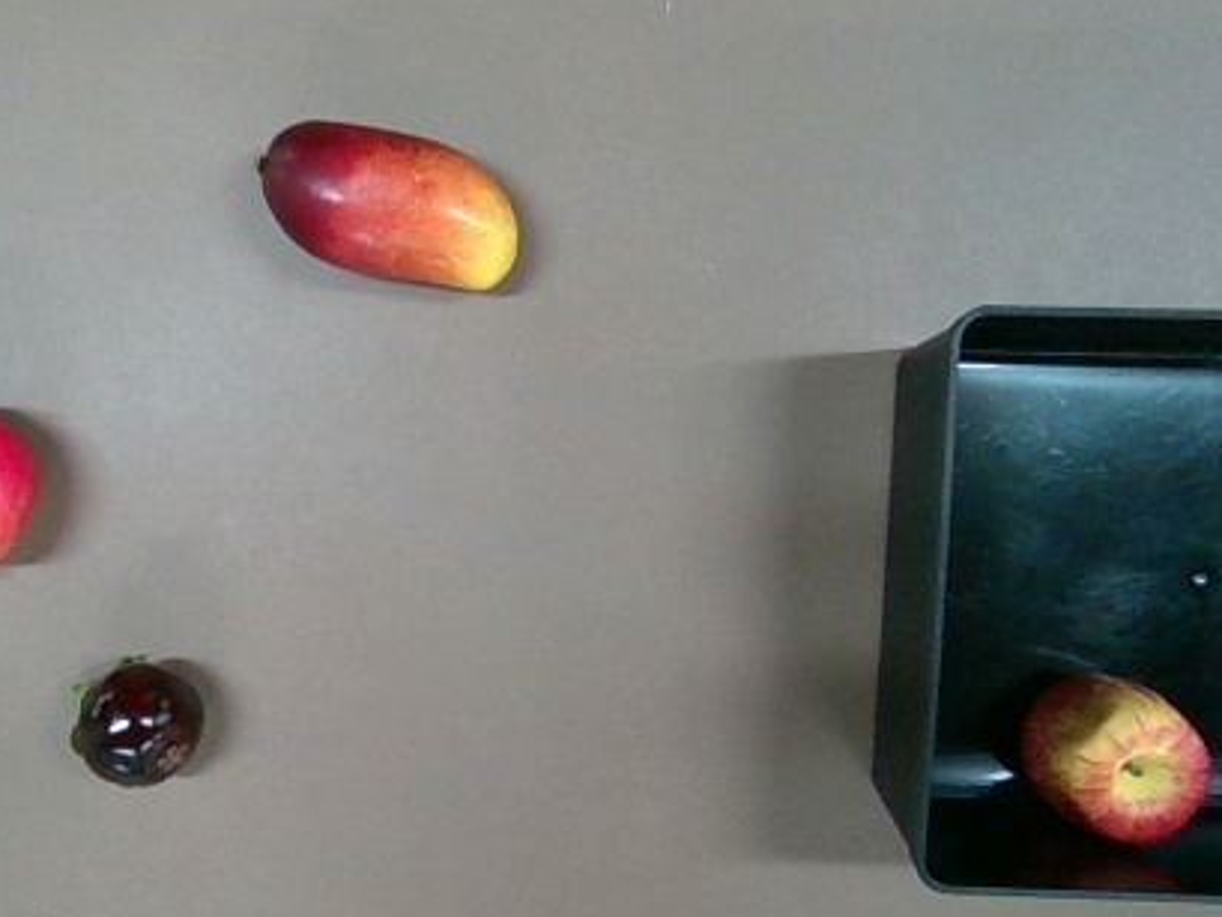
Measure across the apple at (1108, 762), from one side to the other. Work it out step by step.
Actual size: about 6.6 cm
Opposite edges: (1060, 811), (1168, 703)
Size in pixels = sqrt((1168 - 1060)^2 + (811 - 703)^2) = 153 px
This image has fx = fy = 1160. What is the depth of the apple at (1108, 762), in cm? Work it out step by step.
Depth = focal length * actual size / size in pixels = 1160 * 6.6 / 153 = 50.0 cm
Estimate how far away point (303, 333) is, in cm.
57.1
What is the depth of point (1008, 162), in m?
0.54
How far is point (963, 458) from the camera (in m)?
0.56
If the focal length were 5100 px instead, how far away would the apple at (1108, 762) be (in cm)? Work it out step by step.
Depth = focal length * actual size / size in pixels = 5100 * 6.6 / 153 = 220.0 cm
